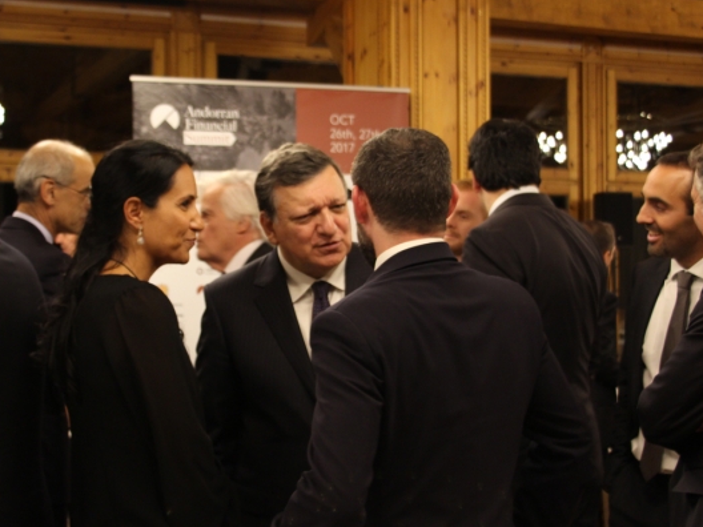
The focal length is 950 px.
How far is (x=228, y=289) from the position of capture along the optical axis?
2.56 metres

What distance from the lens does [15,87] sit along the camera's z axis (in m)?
7.11

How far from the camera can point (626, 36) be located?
350 inches

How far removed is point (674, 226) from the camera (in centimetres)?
331

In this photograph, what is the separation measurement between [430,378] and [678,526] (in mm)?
1290

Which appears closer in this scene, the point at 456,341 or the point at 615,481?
the point at 456,341

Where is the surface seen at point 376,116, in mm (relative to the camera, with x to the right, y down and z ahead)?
(145, -874, 5681)

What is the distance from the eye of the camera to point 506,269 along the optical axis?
3201mm

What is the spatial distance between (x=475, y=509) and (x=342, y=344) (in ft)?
1.32

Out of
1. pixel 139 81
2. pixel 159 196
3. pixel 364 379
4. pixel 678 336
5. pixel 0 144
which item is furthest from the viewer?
pixel 0 144

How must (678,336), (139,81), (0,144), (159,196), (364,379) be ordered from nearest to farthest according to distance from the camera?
(364,379), (159,196), (678,336), (139,81), (0,144)

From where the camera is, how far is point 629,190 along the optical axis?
29.4ft

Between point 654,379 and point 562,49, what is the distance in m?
6.68

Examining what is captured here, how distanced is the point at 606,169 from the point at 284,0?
135 inches

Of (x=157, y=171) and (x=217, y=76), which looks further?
(x=217, y=76)

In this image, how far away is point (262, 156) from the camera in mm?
5438

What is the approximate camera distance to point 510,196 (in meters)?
3.43

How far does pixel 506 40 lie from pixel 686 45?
1926 millimetres

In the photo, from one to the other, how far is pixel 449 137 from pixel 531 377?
13.6 feet

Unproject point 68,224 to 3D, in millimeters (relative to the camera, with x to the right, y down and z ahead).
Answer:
(-1128, -157, 3750)

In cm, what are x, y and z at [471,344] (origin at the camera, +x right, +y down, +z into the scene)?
(23, 15, 181)

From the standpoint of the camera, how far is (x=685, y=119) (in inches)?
368

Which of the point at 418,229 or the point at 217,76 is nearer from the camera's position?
the point at 418,229
